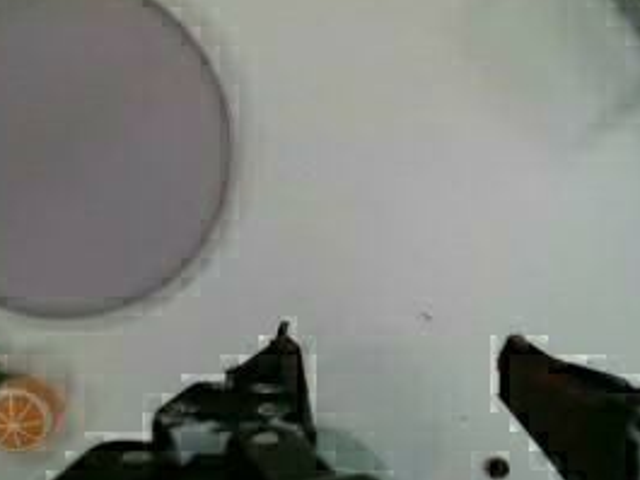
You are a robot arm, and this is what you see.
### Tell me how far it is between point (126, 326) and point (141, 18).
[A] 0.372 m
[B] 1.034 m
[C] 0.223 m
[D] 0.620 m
C

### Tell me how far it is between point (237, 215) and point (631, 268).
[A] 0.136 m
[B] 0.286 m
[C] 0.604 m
B

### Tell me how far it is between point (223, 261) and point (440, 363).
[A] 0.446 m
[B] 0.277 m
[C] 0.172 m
C

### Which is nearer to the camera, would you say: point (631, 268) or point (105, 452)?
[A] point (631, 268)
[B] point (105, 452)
B

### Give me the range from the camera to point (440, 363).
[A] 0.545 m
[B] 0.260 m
A

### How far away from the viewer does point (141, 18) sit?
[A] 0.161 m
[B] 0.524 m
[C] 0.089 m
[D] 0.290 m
B

